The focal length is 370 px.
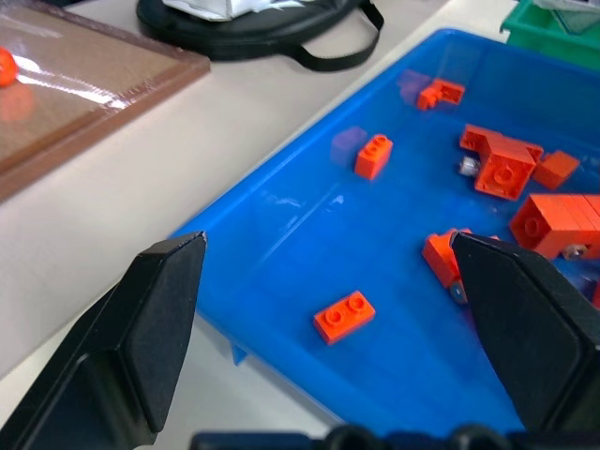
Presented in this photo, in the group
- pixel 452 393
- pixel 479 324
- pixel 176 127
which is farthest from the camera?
pixel 176 127

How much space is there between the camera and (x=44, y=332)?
185mm

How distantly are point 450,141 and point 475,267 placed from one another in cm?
24.4

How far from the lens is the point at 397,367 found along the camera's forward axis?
0.588 feet

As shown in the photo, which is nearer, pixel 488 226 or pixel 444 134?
pixel 488 226

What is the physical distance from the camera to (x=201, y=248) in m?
0.097

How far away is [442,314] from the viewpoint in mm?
200

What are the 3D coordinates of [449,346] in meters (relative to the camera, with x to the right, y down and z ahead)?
(0.076, 0.061, 0.188)

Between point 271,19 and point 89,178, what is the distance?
257 millimetres

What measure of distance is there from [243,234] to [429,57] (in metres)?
0.241

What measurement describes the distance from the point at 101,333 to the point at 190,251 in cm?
3.2

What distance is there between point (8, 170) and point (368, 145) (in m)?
0.239

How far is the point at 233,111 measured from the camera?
322 millimetres

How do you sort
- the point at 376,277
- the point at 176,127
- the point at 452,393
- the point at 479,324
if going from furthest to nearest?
1. the point at 176,127
2. the point at 376,277
3. the point at 452,393
4. the point at 479,324

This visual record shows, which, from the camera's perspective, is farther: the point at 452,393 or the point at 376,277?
the point at 376,277

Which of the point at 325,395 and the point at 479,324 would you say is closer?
the point at 479,324

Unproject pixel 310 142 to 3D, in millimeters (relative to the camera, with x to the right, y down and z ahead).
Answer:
(5, -47, 205)

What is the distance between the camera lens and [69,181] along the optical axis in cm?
25.5

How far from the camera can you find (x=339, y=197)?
0.254m

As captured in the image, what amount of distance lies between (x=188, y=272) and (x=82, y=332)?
0.030 meters

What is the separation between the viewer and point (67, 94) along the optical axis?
29.6cm

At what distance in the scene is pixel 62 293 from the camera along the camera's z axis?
7.85 inches

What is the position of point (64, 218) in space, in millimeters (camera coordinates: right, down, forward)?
(-152, -5, 234)
